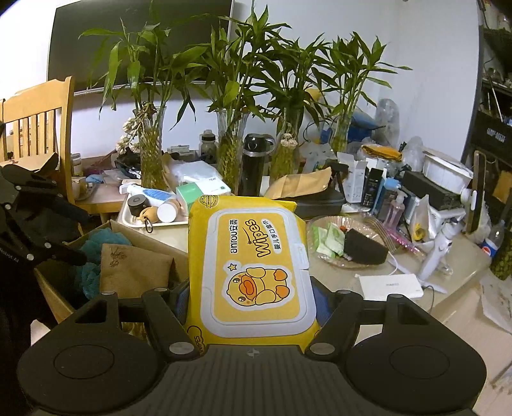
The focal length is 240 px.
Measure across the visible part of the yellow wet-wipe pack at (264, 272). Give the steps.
Actual size: about 6.0 cm
Opposite edges: (189, 274), (308, 271)
Size in the image = sqrt((308 - 189)^2 + (274 - 271)^2) = 119 px
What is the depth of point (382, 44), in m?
1.10
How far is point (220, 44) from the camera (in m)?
0.56
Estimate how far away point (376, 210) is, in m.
0.79
